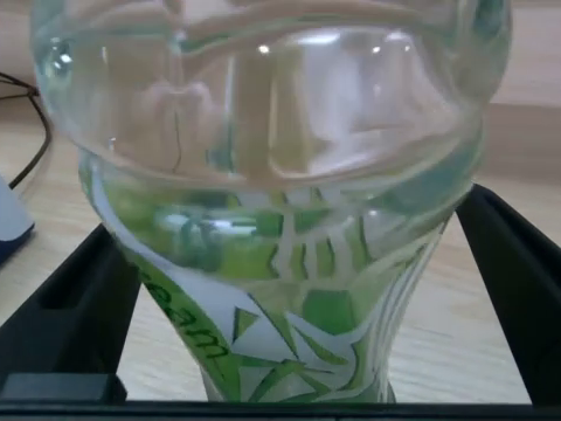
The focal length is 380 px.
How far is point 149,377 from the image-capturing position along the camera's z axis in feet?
0.60

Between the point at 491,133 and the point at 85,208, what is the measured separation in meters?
0.33

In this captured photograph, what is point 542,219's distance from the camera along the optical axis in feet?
0.78

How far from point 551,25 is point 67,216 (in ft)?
1.34

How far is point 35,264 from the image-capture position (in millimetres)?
253

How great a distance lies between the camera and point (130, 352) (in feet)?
0.64

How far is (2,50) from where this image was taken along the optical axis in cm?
54.8

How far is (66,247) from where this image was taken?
0.26m

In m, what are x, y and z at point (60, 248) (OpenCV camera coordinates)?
(-0.152, 0.026, 0.262)

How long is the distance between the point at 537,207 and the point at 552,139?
0.297 ft

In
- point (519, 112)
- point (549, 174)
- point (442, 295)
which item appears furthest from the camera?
point (519, 112)

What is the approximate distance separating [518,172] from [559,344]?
0.23 meters

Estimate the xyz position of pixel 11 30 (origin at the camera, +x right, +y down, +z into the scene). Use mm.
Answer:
(-369, -246, 520)

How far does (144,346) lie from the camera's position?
196 millimetres

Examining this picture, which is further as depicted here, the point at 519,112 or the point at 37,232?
the point at 519,112

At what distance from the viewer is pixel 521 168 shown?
0.28m

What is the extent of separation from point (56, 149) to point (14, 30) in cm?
26.9

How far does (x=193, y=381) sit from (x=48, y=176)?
0.847 feet

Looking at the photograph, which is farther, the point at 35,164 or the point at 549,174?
the point at 35,164

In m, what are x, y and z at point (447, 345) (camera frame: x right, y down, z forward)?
(0.080, 0.065, 0.181)

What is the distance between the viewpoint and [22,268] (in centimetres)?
25.3

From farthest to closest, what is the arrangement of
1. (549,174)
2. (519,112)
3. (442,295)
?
(519,112) > (549,174) > (442,295)
